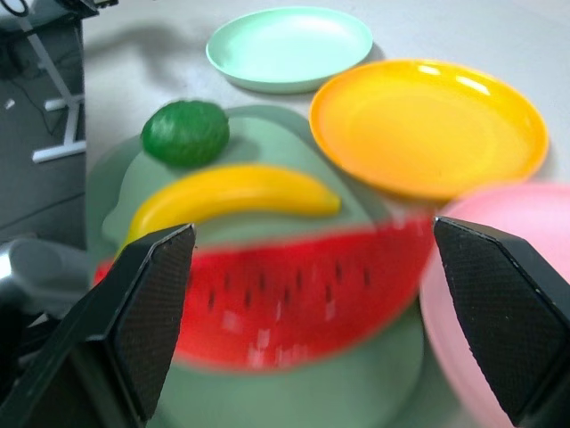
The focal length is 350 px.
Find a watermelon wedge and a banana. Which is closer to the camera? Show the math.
Watermelon wedge: at (281, 305), depth ≈ 17.1 cm
Banana: at (218, 191), depth ≈ 24.9 cm
Depths: 17.1 < 24.9
Answer: watermelon wedge
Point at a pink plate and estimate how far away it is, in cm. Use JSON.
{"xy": [531, 211], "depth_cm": 23.4}
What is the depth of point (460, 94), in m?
0.335
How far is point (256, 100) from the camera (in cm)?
36.6
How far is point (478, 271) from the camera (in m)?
0.079
